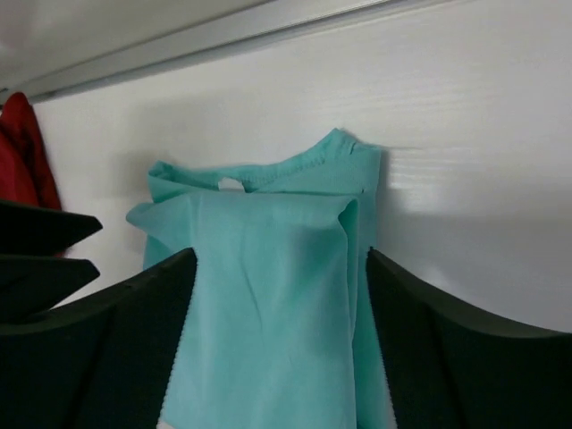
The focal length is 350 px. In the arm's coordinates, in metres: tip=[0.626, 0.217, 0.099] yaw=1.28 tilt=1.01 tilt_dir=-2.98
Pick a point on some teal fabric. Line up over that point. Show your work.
Teal fabric: pixel (279, 352)
Going straight down, the gripper lands at: (327, 249)
Offset right in the picture ≈ -0.030 m
Offset up in the picture ≈ -0.060 m
Picture right, in the arm's axes = (cos(yaw), sin(yaw)) = (cos(1.28), sin(1.28)) = (0.287, 0.958)
Picture up, in the arm's axes = (-sin(yaw), cos(yaw)) = (-0.958, 0.287)
Move = offset right × picture right + offset up × picture up = -0.030 × (0.287, 0.958) + (-0.060) × (-0.958, 0.287) = (0.049, -0.046) m
Target = tip + move = (0.626, 0.217) + (0.049, -0.046) = (0.675, 0.171) m
Length of the move = √(0.049² + (-0.046)²) = 0.067 m
Already lined up (within 0.02 m)? 0.067 ≥ 0.02, so no
